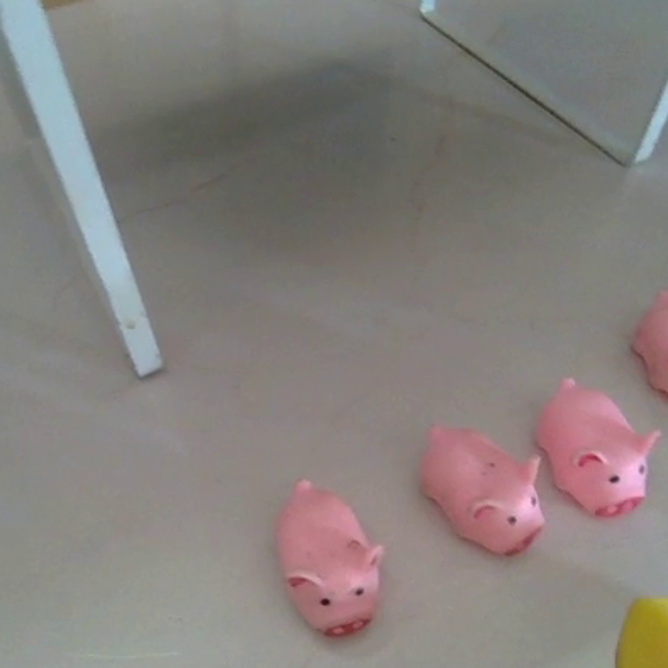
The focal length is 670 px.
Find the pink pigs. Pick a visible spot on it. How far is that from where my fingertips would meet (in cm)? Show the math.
Where the fingertips would meet: pixel (283, 635), depth ≈ 9.4 cm
Pink pigs: pixel (329, 556), depth ≈ 21.2 cm
Forward = object depth − fingertip depth = 21.2 − 9.4 = 11.8 cm
Right of the fingertips ≈ 1.7 cm
Down from the fingertips ≈ 1.9 cm
Total distance = √(forward² + right² + down²) = √(11.8² + 1.7² + 1.9²) = 12.1 cm
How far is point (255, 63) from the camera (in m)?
0.44
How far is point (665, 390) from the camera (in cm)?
26.4
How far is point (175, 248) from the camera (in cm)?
33.9
